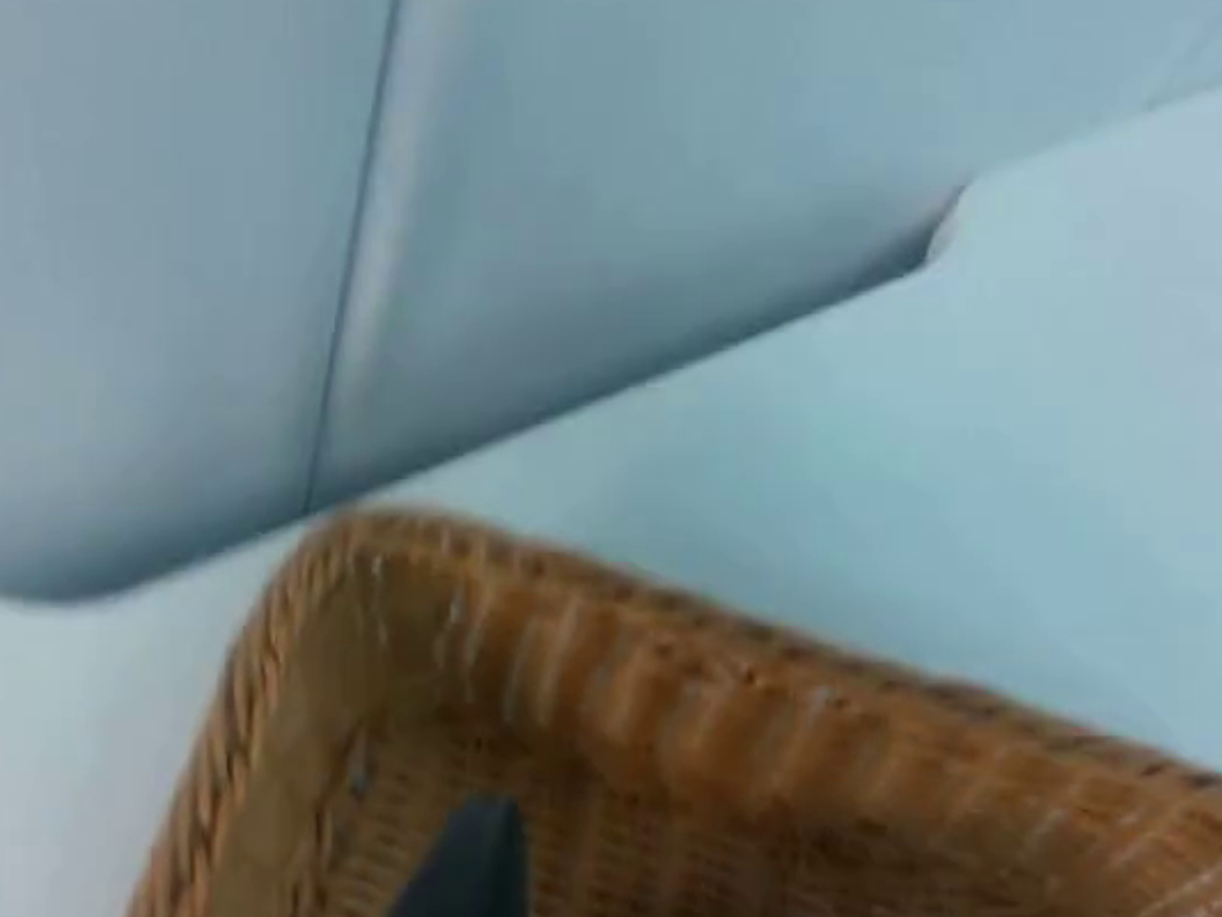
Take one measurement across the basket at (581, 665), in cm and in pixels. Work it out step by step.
Actual span ≈ 26.1 cm
Opposite edges: (186, 770), (1197, 770)
Span in the image = 1197 - 186 = 1011 px
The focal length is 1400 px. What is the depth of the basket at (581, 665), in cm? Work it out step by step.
Distance from the camera = focal length * actual span / span in the image = 1400 * 26.1 / 1011 = 36.1 cm
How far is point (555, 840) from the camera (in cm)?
38.7
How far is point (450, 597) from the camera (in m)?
0.367
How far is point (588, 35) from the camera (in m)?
0.345
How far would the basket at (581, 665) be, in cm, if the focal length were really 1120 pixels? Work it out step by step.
Distance from the camera = focal length * actual span / span in the image = 1120 * 26.1 / 1011 = 28.9 cm
